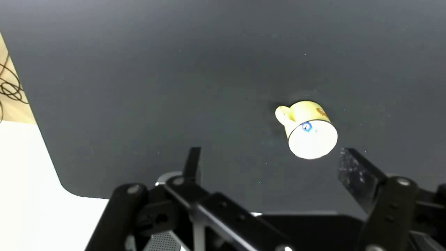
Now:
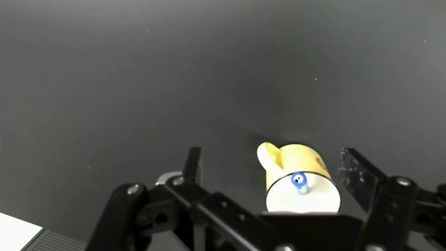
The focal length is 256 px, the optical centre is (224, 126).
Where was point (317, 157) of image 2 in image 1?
[317, 107]
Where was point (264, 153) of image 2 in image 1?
[280, 114]
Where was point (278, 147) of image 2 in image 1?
[289, 107]
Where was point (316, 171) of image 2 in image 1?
[318, 118]
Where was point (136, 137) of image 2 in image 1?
[187, 123]
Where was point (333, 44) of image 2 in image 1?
[313, 27]
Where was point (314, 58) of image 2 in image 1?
[301, 39]
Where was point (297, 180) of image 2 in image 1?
[305, 128]
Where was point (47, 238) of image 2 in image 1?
hidden
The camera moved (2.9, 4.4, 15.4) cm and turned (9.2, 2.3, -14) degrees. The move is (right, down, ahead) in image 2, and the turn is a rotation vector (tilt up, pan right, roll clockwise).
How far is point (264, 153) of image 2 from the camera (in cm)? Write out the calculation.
In image 1: (280, 114)
Lens distortion: small
With the camera's turn undone = (280, 114) rotated by (-9.2, -2.3, 14) degrees = (266, 168)
Parallax in y = 168 - 153 = 15 px
Pixels from centre = 168 - 126 = 42 px
Depth = (focal length * move down - pixels from centre * move ahead) / parallax = (256 * 4.4 - 42 * 15.4) / 15 = (1126.4 - 646.8) / 15 = 479.6 / 15 = 32.0 cm
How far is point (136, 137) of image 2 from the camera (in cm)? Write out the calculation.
In image 1: (187, 123)
Lens distortion: small
With the camera's turn undone = (187, 123) rotated by (-9.2, -2.3, 14) degrees = (173, 154)
Parallax in x = 173 - 136 = 37 px
Pixels from centre = 173 - 224 = -51 px
Depth = (focal length * move right - pixels from centre * move ahead) / parallax = (256 * 2.9 - (-51) * 15.4) / 37 = (742.4 - (-785.4)) / 37 = 1527.8 / 37 = 41.3 cm
